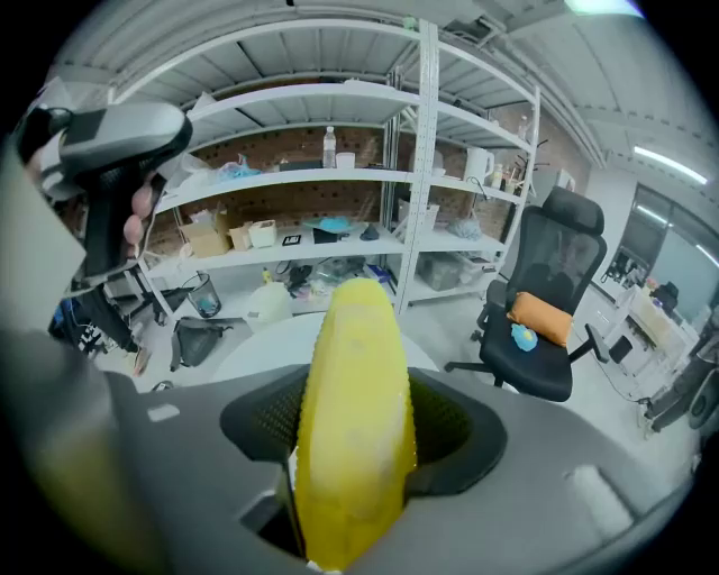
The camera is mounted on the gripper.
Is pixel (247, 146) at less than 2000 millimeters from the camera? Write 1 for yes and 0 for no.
1

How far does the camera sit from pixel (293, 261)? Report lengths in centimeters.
Estimated at 148.3 centimeters.

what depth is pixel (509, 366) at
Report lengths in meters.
The depth is 0.498 meters.

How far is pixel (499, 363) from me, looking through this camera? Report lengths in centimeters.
About 52.6 centimeters from the camera.

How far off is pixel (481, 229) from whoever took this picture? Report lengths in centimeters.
173.5 centimeters from the camera.

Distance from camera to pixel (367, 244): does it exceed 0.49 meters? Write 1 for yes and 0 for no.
1

